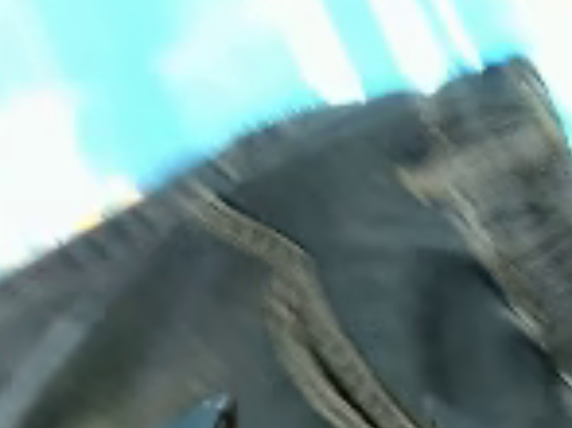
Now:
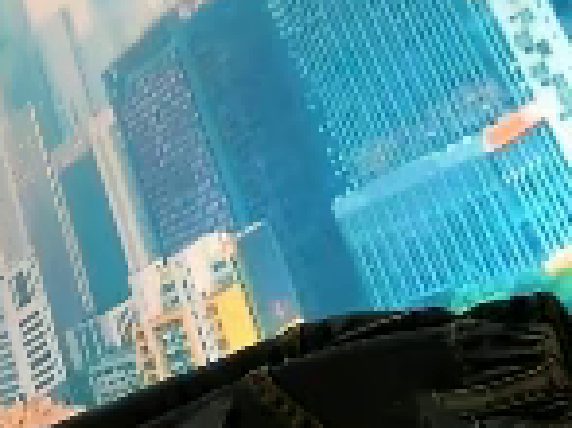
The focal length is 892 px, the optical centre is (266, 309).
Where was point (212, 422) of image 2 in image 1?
on the gripper
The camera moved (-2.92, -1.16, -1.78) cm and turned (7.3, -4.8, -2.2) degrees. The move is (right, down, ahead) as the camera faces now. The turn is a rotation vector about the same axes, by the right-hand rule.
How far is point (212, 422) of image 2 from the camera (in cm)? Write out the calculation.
In image 1: it moves with the camera, so can't triangulate
Depth ≈ 15.2 cm
